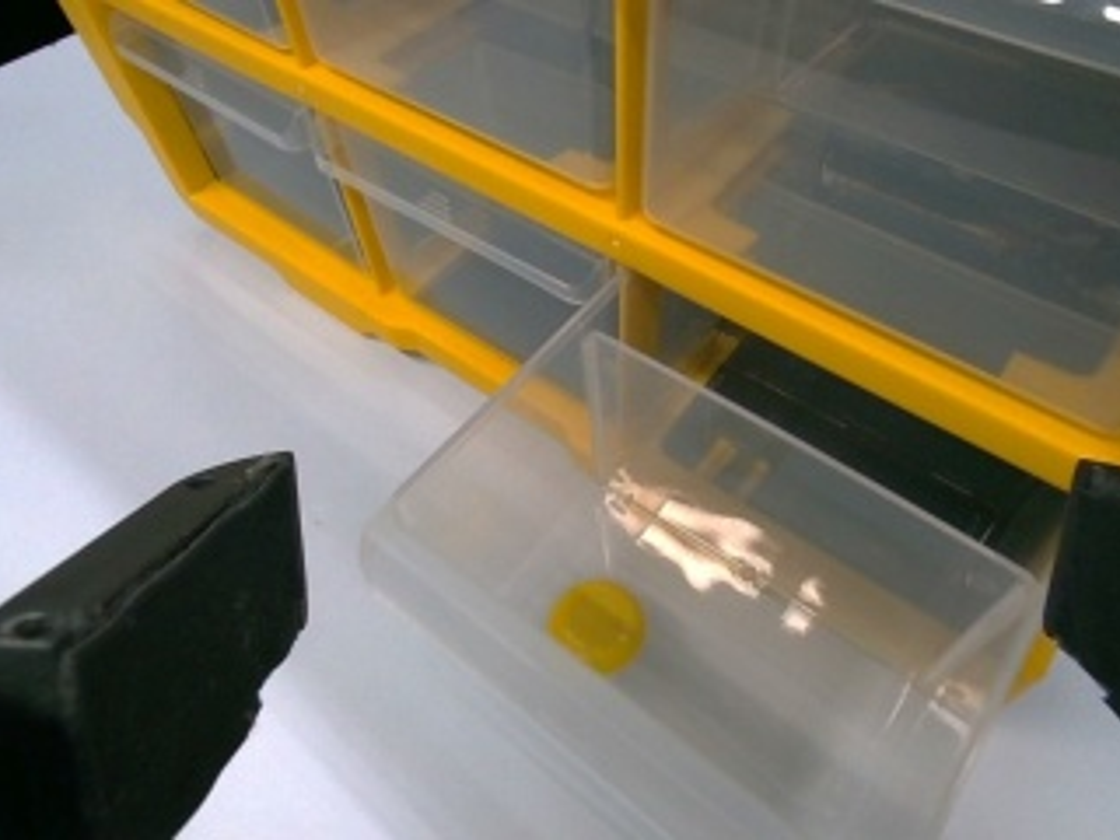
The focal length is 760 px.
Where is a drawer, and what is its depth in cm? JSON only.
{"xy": [498, 61], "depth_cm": 17.9}
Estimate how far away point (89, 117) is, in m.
0.43
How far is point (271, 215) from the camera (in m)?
0.34
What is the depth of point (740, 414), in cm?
17.5
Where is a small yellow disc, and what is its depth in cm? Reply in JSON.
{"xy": [596, 621], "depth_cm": 21.9}
